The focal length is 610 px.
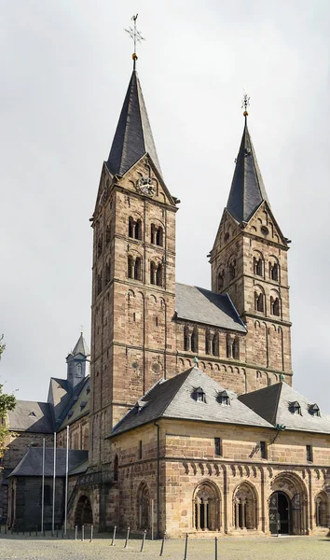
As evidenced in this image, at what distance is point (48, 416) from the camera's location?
73.4 metres

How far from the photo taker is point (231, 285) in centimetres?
5488

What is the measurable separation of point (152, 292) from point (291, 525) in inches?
749

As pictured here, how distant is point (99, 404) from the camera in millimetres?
45156

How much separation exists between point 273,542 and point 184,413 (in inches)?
319

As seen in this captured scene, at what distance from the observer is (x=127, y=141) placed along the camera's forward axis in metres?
51.8

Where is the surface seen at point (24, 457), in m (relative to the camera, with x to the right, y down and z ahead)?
(-11.79, 14.92, 51.38)

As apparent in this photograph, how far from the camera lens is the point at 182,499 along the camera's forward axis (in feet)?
109

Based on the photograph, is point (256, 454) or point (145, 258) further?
point (145, 258)

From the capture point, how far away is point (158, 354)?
4494 cm

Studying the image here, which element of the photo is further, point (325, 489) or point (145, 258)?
point (145, 258)

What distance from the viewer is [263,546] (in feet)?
95.8

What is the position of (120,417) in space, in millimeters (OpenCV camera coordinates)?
(-3039, 9436, 41969)

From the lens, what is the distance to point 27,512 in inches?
1914

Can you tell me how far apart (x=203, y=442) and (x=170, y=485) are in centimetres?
312

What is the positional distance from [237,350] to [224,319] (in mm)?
2773

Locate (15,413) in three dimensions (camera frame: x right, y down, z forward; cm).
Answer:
(-1768, 1569, 7225)

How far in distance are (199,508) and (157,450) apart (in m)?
3.87

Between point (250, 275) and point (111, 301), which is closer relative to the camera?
point (111, 301)

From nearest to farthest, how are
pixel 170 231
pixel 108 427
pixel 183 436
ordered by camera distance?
pixel 183 436 < pixel 108 427 < pixel 170 231

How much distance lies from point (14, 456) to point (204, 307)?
101 feet

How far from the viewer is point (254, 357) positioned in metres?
49.9

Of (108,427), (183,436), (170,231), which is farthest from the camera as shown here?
(170,231)
